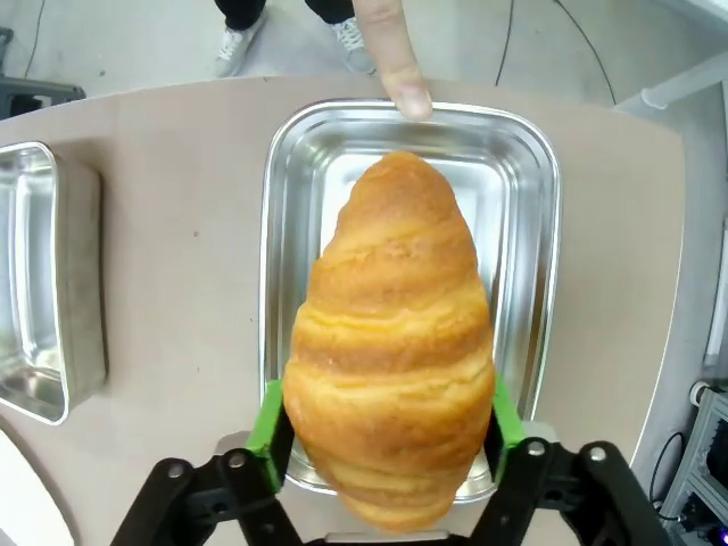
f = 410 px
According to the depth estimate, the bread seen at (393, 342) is 10.4 centimetres from the camera.
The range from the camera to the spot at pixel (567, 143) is 20.5 centimetres.
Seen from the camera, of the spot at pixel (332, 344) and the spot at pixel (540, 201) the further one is the spot at pixel (540, 201).
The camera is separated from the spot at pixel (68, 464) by 28.0 centimetres.
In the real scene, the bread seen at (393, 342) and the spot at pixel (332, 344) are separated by 1.6 centimetres, point to point.
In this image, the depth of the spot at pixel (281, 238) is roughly 18.3 centimetres.
